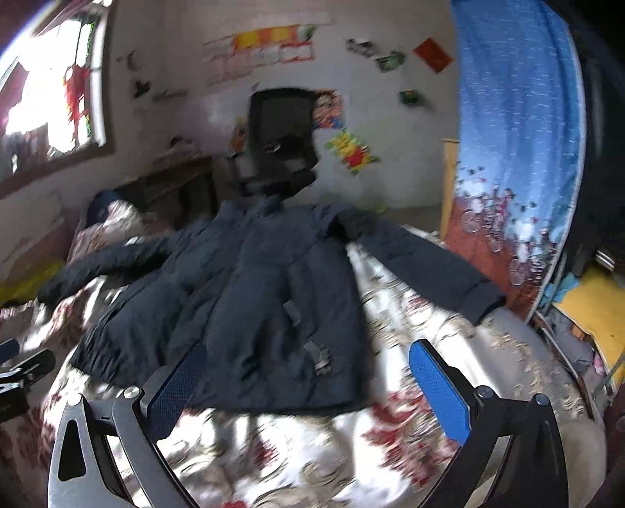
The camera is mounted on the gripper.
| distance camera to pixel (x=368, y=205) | 210 cm |
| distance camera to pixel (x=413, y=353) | 11 cm |
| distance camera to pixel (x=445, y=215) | 138 cm |
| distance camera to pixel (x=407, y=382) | 25 cm |
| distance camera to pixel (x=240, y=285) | 41 cm |
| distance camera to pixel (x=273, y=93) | 90 cm |
